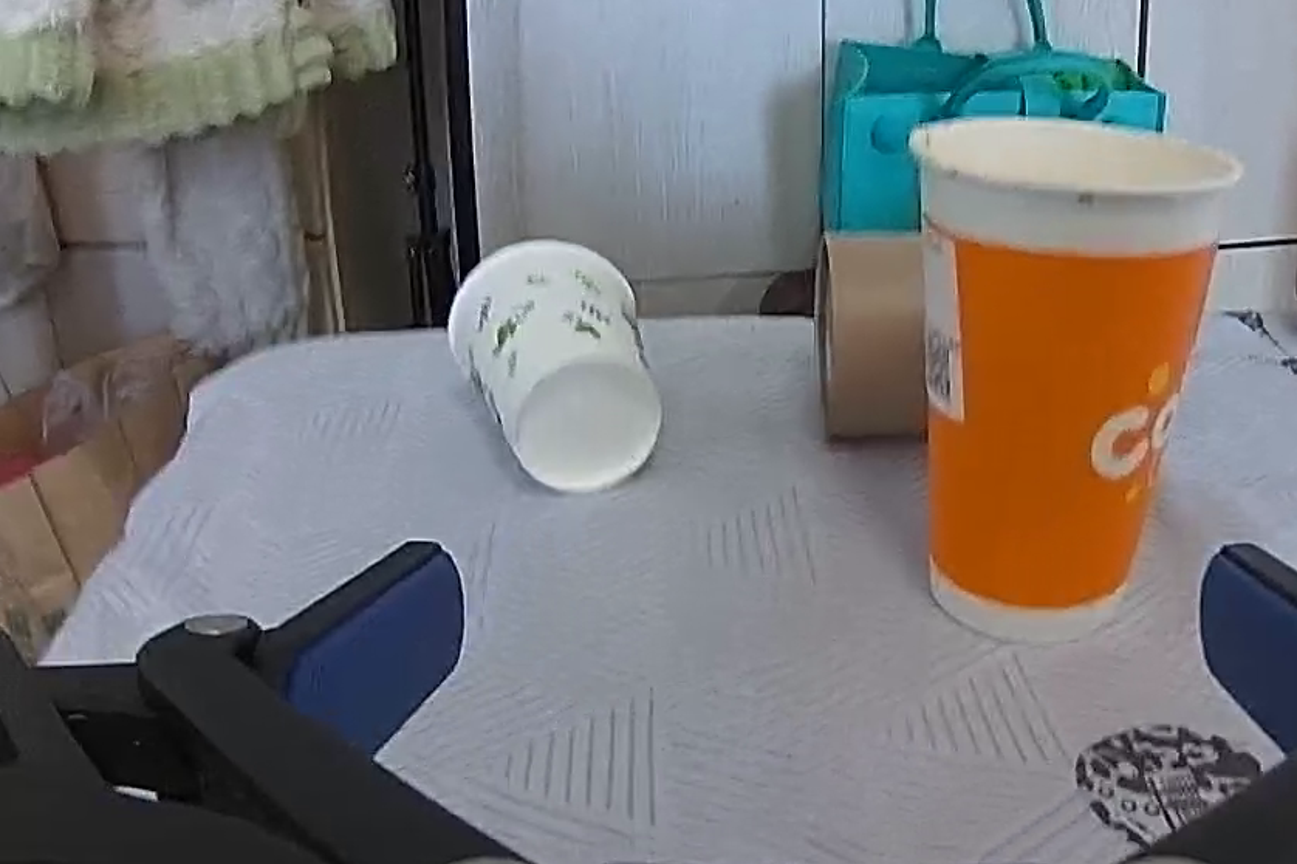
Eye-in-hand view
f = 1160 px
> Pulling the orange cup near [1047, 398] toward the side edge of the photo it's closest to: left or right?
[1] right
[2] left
[1]
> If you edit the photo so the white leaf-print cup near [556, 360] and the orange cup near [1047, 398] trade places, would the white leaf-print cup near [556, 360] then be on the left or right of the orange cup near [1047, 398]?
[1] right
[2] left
[1]
